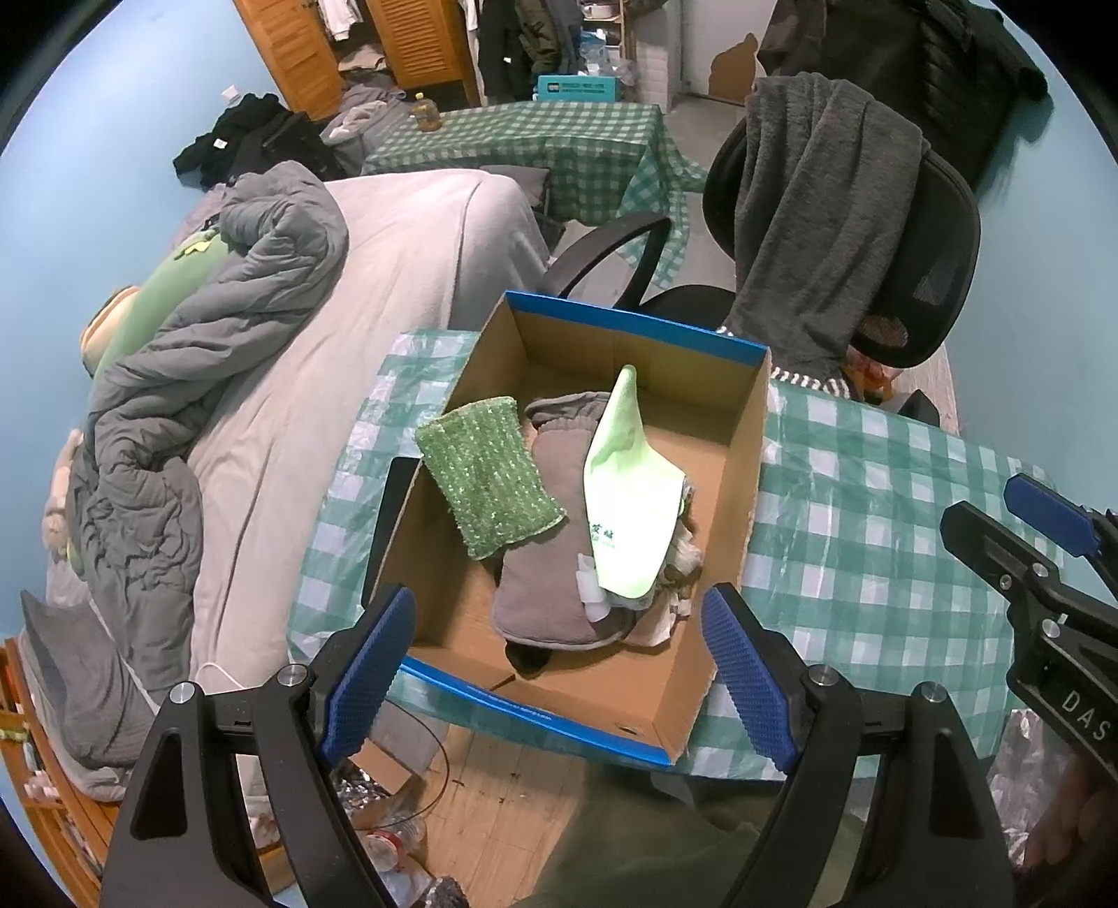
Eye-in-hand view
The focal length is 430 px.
Depth comparison of the rumpled grey quilt at 209,327 and the knitted green cloth at 488,485: the farther is the rumpled grey quilt.
Depth comparison of the pale green cloth at 629,496 and the bed at 392,279: the farther is the bed.
The real-world width of the knitted green cloth at 488,485 is close to 71 mm.
The camera sees the cardboard box at 752,447 at a depth of 290 mm.
The distance of the knitted green cloth at 488,485 from the pale green cloth at 629,496 is about 106 mm.
